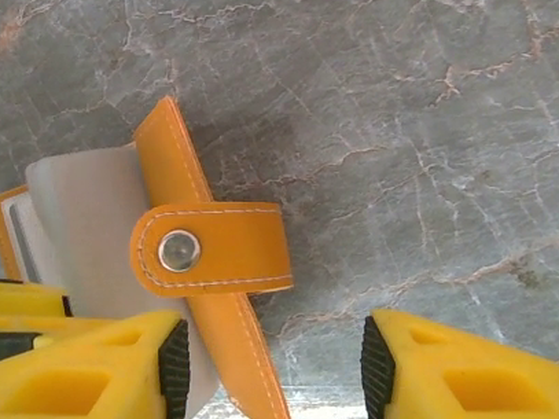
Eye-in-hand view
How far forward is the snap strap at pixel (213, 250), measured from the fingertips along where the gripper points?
~45 mm
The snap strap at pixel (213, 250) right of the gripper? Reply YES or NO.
NO
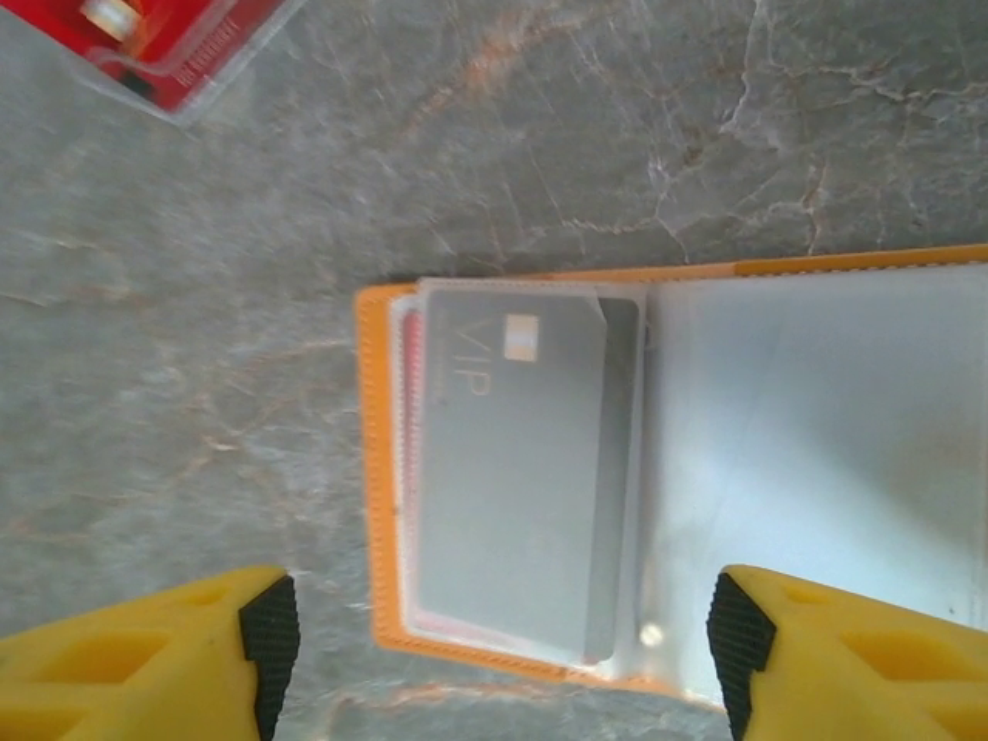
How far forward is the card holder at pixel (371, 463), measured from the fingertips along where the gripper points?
~76 mm
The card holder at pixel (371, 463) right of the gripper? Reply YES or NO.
NO
